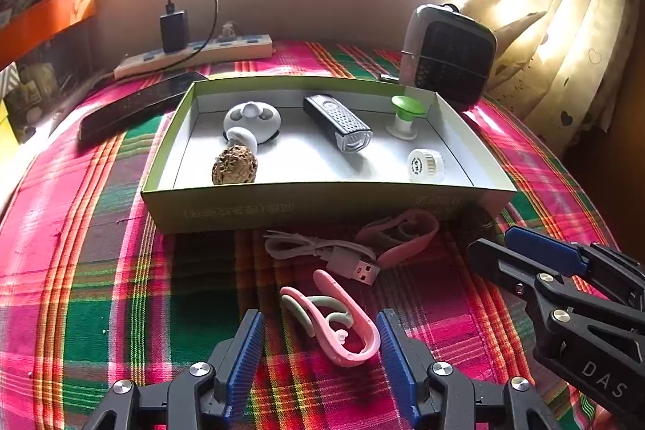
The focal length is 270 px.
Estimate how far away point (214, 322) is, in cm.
12.2
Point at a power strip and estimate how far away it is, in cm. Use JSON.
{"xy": [246, 46], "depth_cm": 31.3}
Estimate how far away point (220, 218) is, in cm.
14.0
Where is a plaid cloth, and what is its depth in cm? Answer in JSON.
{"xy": [88, 300], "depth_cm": 11.4}
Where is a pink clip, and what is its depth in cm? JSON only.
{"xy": [337, 300], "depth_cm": 12.8}
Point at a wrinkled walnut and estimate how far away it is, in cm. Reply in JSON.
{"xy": [236, 165], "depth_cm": 14.4}
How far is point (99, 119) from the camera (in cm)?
20.0
